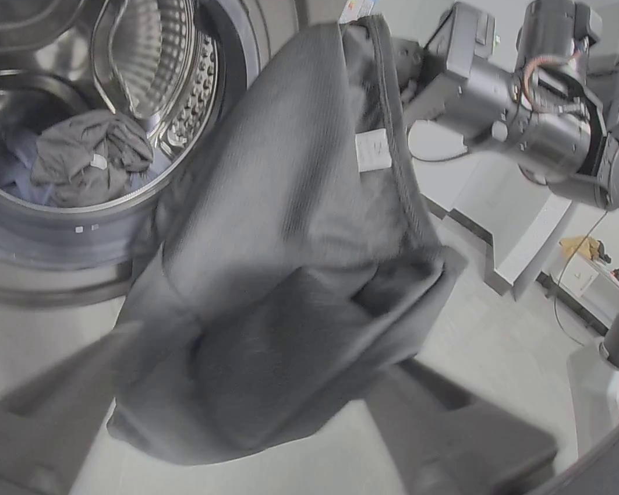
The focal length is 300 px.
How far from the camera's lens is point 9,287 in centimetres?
21.4

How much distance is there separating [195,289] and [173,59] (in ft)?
1.70

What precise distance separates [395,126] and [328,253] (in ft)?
0.26

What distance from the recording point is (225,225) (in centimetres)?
16.8

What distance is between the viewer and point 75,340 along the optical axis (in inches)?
13.36

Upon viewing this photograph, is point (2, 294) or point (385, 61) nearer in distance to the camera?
point (385, 61)

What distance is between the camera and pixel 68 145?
291 mm

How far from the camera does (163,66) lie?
0.46 meters

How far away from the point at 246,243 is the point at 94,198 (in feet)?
0.87

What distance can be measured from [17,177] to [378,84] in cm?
42.3

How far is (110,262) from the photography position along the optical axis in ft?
0.98

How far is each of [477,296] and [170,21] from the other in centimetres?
172.2

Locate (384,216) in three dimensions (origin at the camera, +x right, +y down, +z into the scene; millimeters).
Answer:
(39, -15, 159)

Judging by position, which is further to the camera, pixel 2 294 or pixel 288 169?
pixel 2 294

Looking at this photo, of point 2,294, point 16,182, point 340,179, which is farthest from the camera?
point 16,182

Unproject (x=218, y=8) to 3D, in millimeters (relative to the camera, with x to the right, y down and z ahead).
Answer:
(-68, -200, 195)

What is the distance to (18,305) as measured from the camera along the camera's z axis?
231 millimetres

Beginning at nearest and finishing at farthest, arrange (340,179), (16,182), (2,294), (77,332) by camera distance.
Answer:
(340,179)
(2,294)
(16,182)
(77,332)

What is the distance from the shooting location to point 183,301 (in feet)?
0.56

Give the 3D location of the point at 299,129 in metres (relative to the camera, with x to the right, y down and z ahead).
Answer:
(-0.004, -0.068, 0.168)

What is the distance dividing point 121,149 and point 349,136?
1.242 feet

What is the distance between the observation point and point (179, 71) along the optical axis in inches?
19.18

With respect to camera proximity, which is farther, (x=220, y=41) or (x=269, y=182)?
(x=220, y=41)
